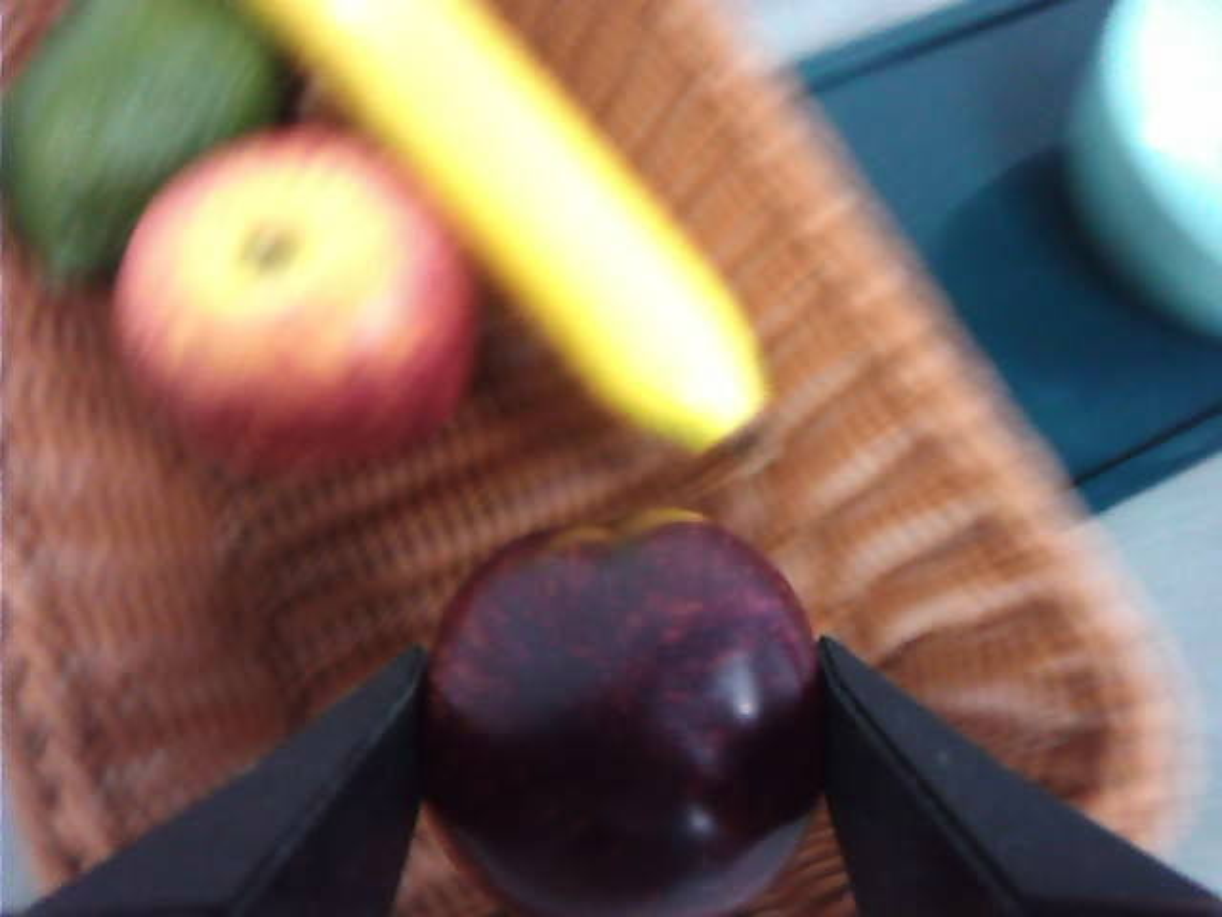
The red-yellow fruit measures 2.7 inches across.
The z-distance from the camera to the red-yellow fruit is 6.4 inches.
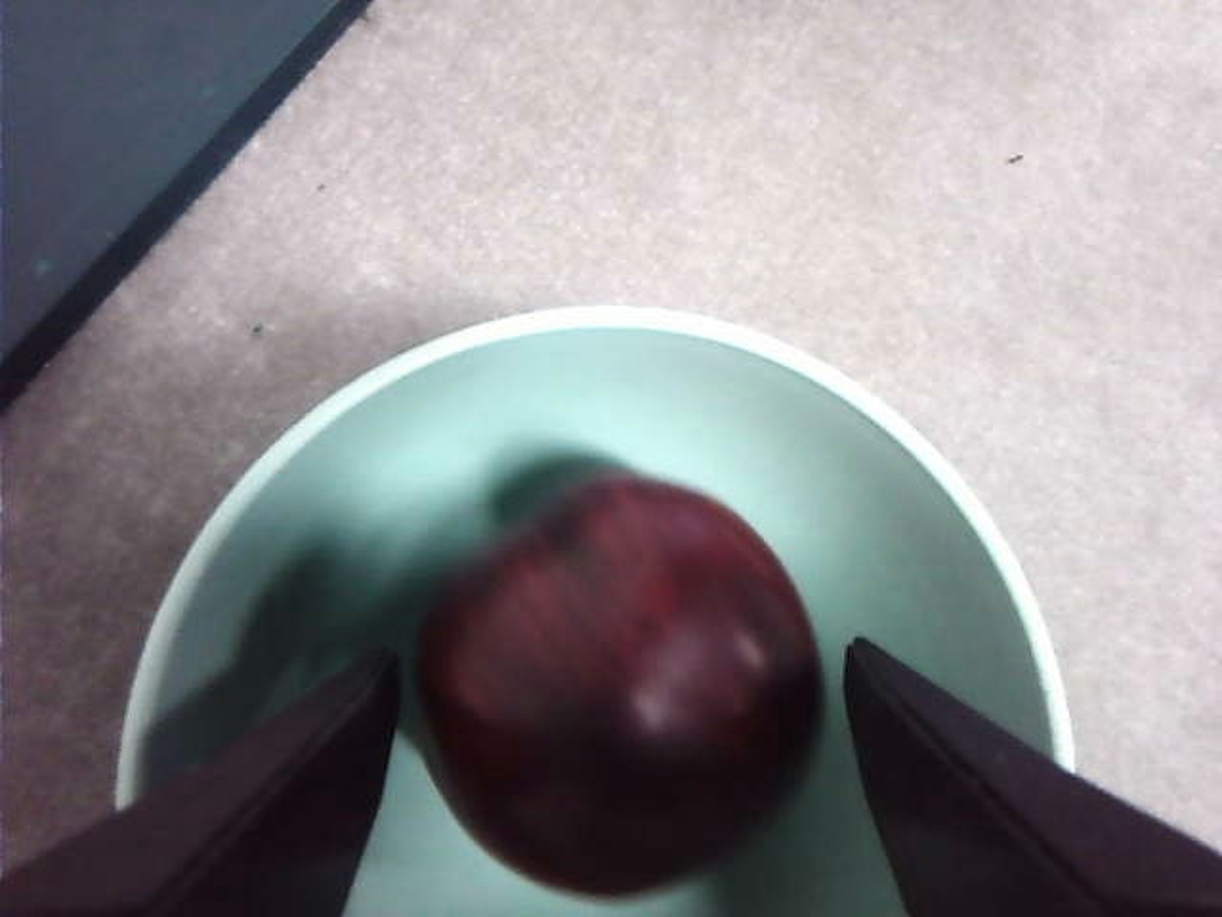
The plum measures 2.1 inches across.
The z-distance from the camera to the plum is 4.0 inches.
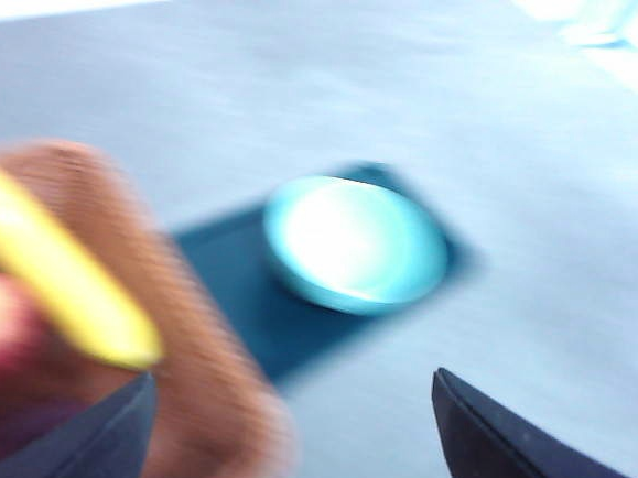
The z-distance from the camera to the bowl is 16.9 inches.
